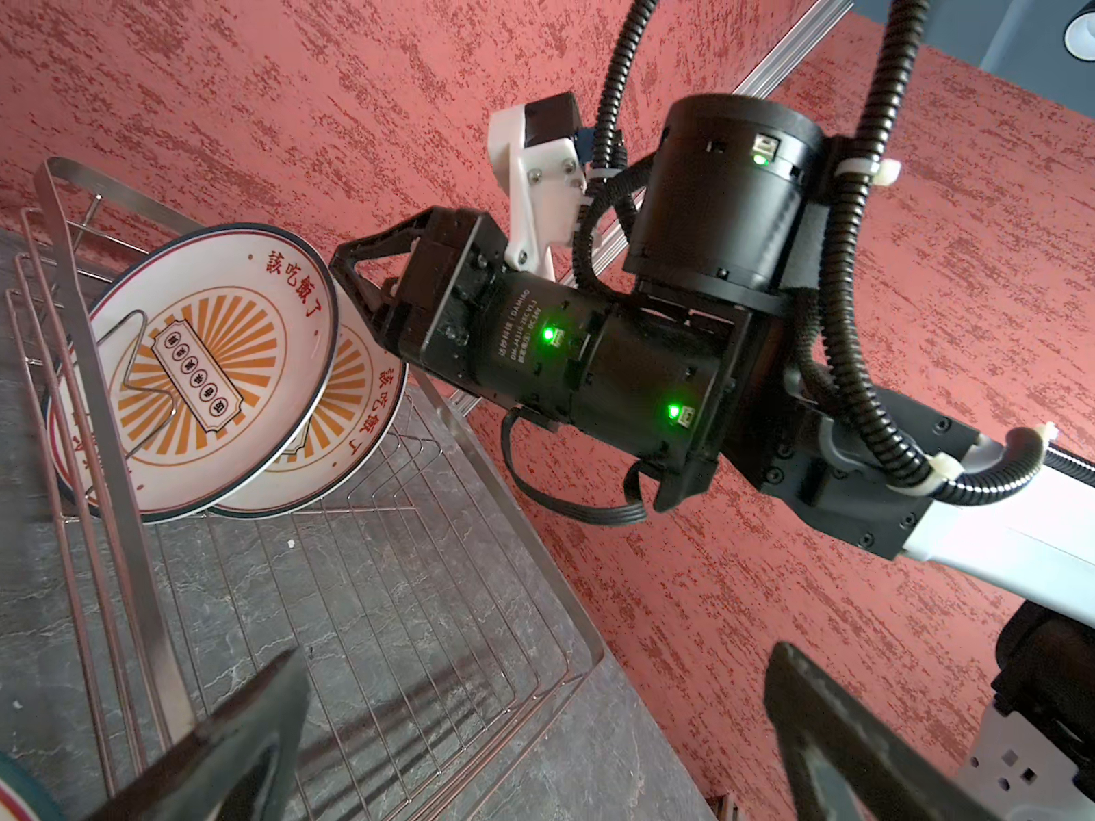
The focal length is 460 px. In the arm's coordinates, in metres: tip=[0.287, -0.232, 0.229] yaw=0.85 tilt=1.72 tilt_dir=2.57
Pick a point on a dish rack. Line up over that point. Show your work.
Dish rack: pixel (407, 577)
Going straight down, the gripper lands: below the image
Offset right in the image: about 0.045 m
Offset up in the image: about 0.311 m
Image right, in the arm's axes = (cos(yaw), sin(yaw)) = (cos(0.85), sin(0.85)) = (0.660, 0.751)
Image up, in the arm's axes = (-sin(yaw), cos(yaw)) = (-0.751, 0.660)
Move = offset right * image right + offset up * image up = 0.045 * (0.660, 0.751) + 0.311 * (-0.751, 0.660) = (-0.204, 0.239) m
Goal = tip + move = (0.287, -0.232) + (-0.204, 0.239) = (0.083, 0.007) m
Length of the move = sqrt((-0.204)^2 + 0.239^2) = 0.314 m
Lined up already (within 0.02 m)? 0.314 >= 0.02, so no
